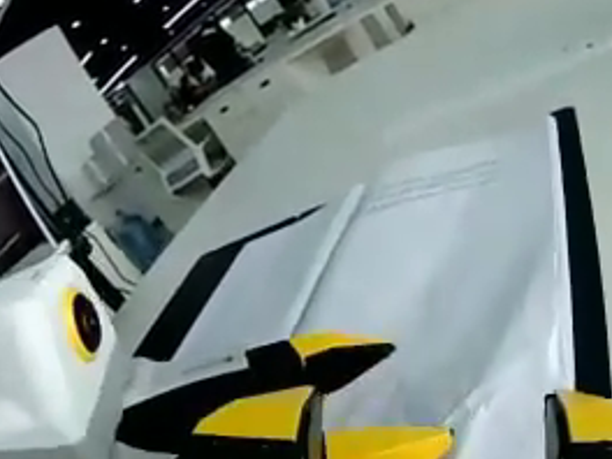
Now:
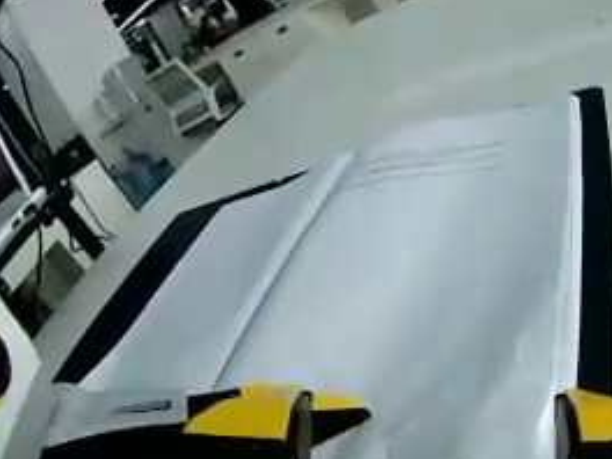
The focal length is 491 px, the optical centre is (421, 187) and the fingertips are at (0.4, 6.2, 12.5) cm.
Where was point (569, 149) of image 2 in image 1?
[550, 166]
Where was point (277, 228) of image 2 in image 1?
[303, 259]
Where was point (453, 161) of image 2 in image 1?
[451, 181]
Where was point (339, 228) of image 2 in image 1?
[359, 253]
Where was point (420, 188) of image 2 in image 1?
[425, 209]
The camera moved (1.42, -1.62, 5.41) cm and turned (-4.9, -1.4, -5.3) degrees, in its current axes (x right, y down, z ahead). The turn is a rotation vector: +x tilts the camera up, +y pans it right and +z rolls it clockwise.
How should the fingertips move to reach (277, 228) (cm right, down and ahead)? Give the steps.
Same point in image 1: (303, 259)
Lens distortion: small
Corrected for the turn = (303, 259) rotated by (4.9, 1.4, 5.3) degrees = (312, 206)
Disparity in x = 312 - 277 = 35 px
Pixels from centre = 312 - 421 = -109 px
Depth = (focal length * move right - pixels from centre * move ahead) / disparity = (491 * 1.42 - (-109) * 5.41) / 35 = (697.22 - (-589.69)) / 35 = 1286.91 / 35 = 36.8 cm
Right of the camera ≈ -11.2 cm
Down from the camera ≈ 3.2 cm
Offset = (right, down, depth) - fingertips = (-11.2, 3.2, 36.8) - (0.4, 6.2, 12.5) = (-11.6, -3.0, 24.3) cm
If I closed now, would that point be between the fingertips? no
